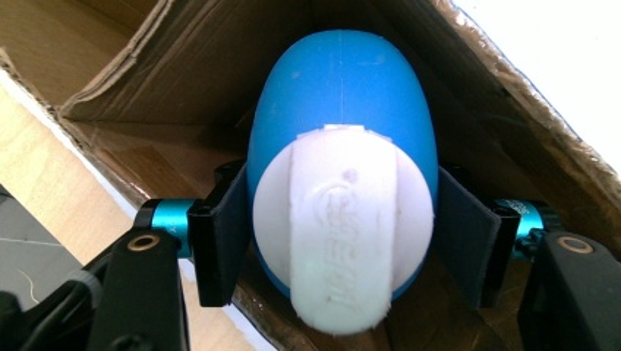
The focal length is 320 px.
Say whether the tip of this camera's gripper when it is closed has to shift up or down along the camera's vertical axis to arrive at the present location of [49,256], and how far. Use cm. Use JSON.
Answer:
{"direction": "down", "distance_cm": 27.2}

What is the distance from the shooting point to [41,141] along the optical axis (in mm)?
292

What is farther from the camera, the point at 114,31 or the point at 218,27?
the point at 114,31

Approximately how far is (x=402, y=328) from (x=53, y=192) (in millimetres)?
324

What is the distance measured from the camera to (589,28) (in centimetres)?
22.2

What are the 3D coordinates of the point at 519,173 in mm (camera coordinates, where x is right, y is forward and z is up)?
(71, 108, 1)

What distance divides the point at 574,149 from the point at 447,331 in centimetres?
9.4

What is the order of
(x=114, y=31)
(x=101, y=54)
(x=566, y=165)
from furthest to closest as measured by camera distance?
(x=114, y=31), (x=101, y=54), (x=566, y=165)

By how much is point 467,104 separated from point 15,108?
1.239 ft

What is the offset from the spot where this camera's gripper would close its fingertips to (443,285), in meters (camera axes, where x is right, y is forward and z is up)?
(0.056, 0.043, -0.047)

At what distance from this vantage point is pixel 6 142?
297 mm

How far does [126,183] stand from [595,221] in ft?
0.414

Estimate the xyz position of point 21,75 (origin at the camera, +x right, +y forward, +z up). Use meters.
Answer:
(-0.081, 0.088, 0.028)

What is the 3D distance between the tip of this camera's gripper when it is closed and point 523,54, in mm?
208

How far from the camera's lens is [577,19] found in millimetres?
222

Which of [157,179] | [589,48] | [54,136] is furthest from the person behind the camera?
[54,136]

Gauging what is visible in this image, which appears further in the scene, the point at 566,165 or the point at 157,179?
the point at 157,179

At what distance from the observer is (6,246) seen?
109.1 cm

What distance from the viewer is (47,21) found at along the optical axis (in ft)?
0.415

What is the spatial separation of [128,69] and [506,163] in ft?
0.397

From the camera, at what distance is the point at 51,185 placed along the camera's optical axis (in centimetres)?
29.5

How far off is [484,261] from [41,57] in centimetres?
14.5

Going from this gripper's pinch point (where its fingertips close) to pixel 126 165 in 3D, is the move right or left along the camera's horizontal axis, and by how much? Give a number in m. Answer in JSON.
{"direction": "left", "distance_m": 0.064}

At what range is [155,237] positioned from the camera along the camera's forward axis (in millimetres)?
69

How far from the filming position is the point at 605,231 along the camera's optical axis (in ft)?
0.290

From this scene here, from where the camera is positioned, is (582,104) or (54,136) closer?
(582,104)

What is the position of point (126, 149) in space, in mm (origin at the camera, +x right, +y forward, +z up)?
(-58, 101, 8)
